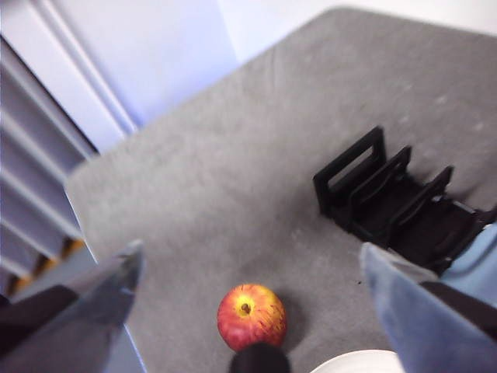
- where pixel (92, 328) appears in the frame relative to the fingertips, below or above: below
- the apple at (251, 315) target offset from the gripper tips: 0.003 m left / 0.178 m down / 0.167 m forward
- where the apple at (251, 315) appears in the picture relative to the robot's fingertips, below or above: below
